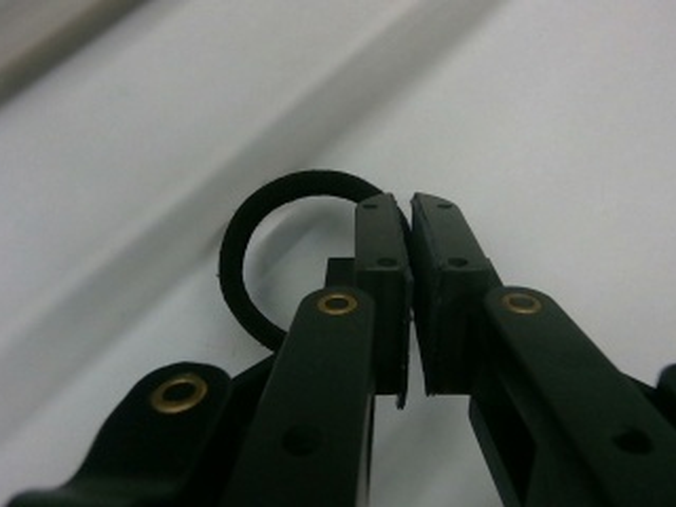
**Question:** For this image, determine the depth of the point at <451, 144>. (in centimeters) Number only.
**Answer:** 13.0

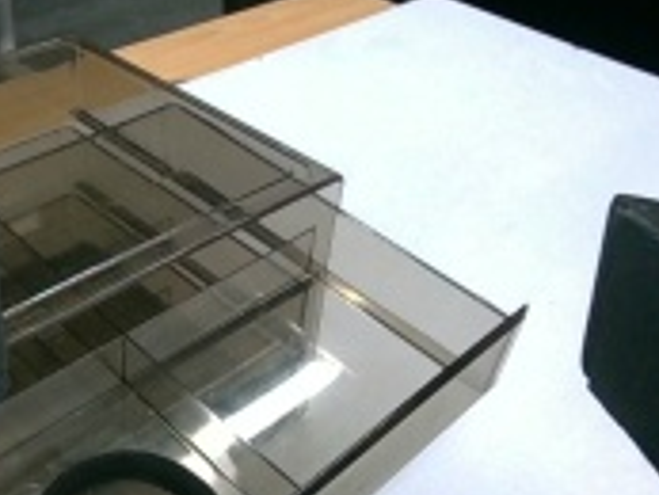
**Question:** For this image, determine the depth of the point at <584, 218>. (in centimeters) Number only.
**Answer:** 44.5

